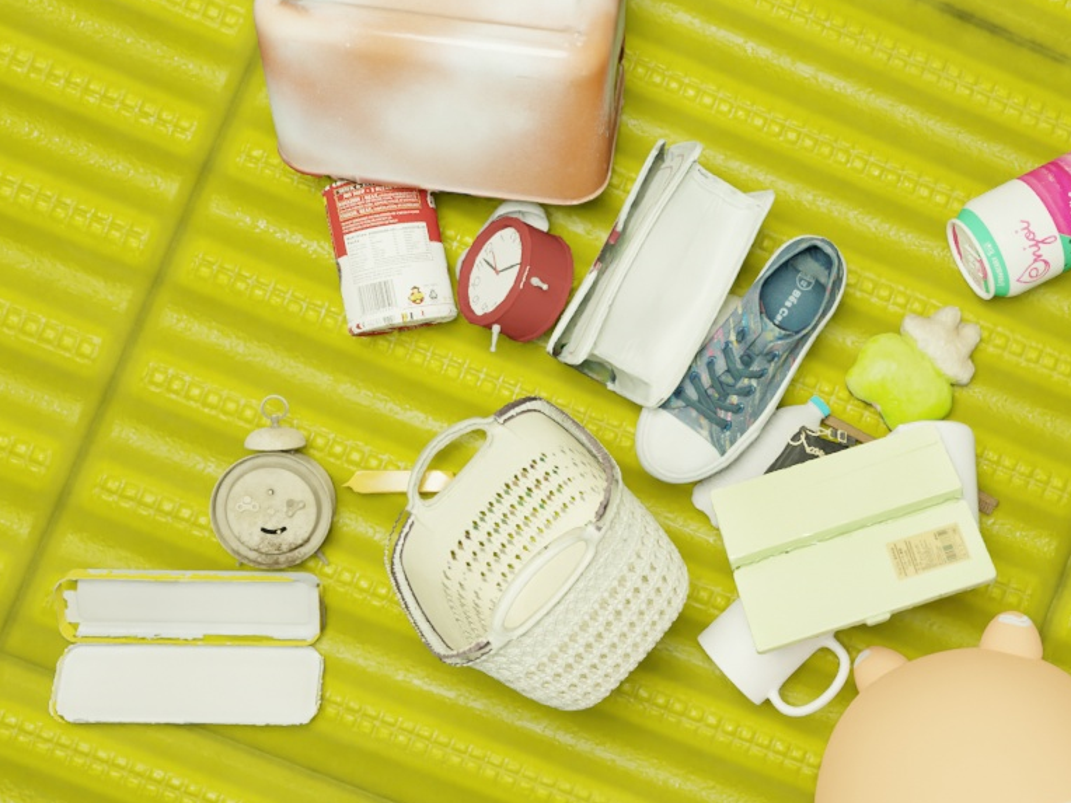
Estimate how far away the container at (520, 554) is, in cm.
95.8
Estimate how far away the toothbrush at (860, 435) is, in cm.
109.4
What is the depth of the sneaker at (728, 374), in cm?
100.1
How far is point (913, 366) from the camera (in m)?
1.06
